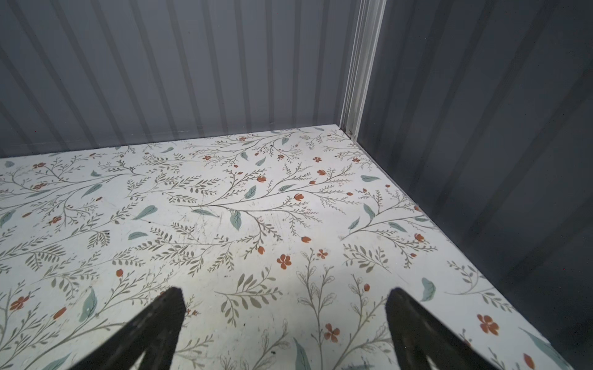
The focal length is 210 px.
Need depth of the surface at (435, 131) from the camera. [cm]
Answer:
31.3 centimetres
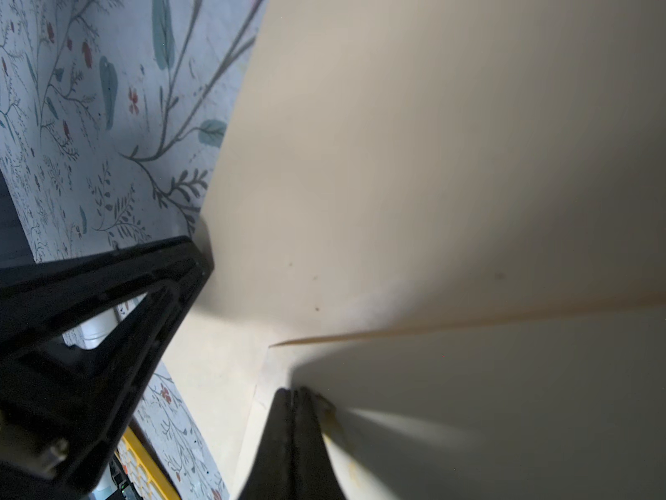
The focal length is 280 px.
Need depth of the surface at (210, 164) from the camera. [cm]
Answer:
9.1 centimetres
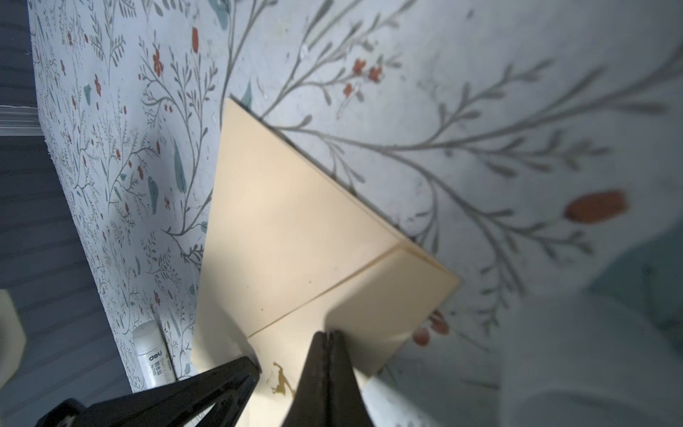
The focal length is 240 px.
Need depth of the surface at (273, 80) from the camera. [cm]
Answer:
8.8 centimetres
